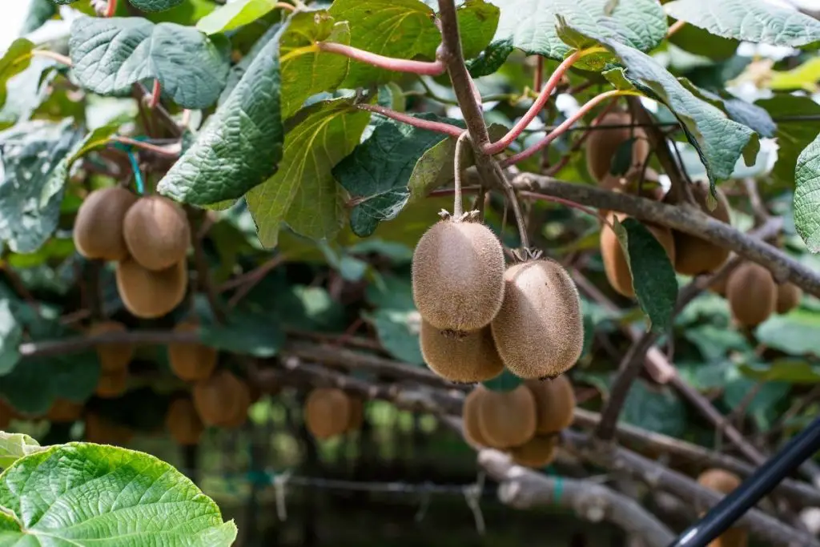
Please tell me the depth of the green leaf at (235,138) as seen from the camera. No need to be exact.
64 cm
What is the direct line distance between the hanging kiwi fruit at (461,354) and the green leaf at (235,138)? No need to be exact.
19 cm
Distance of the brown fuzzy kiwi at (539,320) relative to the kiwi cluster at (491,307)? No need to be exact.
3 cm
From this vantage point, how far off is the brown fuzzy kiwi at (539,320)? No need to be exact.
71 cm
camera to the hanging kiwi fruit at (461,354) distance pls
No need to be exact.
73 cm
The kiwi cluster at (491,307) — depth? No need to be exact.
69 cm
distance camera the surface at (330,62)
No need to be exact.
72 cm
The surface at (174,42) — depth? No need to be exact.
86 cm
